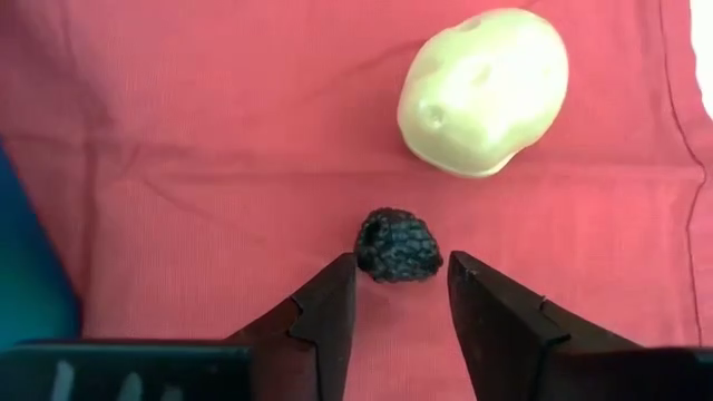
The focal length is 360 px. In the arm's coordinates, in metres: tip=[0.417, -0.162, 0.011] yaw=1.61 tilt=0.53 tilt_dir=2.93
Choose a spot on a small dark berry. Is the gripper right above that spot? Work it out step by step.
Small dark berry: at (398, 245)
Spot straight below the gripper: (393, 267)
Gap right in the picture ≈ -0.001 m
Gap up in the picture ≈ 0.007 m
Picture right, in the arm's axes = (cos(yaw), sin(yaw)) = (cos(1.61), sin(1.61)) = (-0.039, 0.999)
Picture up, in the arm's axes = (-sin(yaw), cos(yaw)) = (-0.999, -0.039)
Move = gap right × picture right + gap up × picture up = -0.001 × (-0.039, 0.999) + 0.007 × (-0.999, -0.039) = (-0.007, -0.001) m
Goal = tip + move = (0.417, -0.162) + (-0.007, -0.001) = (0.410, -0.163) m
Length of the move = √((-0.007)² + (-0.001)²) = 0.007 m
Lined up (within 0.02 m)? 0.007 < 0.02, so yes
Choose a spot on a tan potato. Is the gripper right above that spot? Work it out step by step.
Tan potato: at (485, 90)
Spot straight below the gripper: (393, 267)
Gap right in the picture ≈ 0.020 m
Gap up in the picture ≈ 0.047 m
Picture right, in the arm's axes = (cos(yaw), sin(yaw)) = (cos(1.61), sin(1.61)) = (-0.039, 0.999)
Picture up, in the arm's axes = (-sin(yaw), cos(yaw)) = (-0.999, -0.039)
Move = gap right × picture right + gap up × picture up = 0.020 × (-0.039, 0.999) + 0.047 × (-0.999, -0.039) = (-0.048, 0.018) m
Goal = tip + move = (0.417, -0.162) + (-0.048, 0.018) = (0.369, -0.144) m
Length of the move = √((-0.048)² + 0.018²) = 0.051 m
Lined up (within 0.02 m)? 0.051 ≥ 0.02, so no
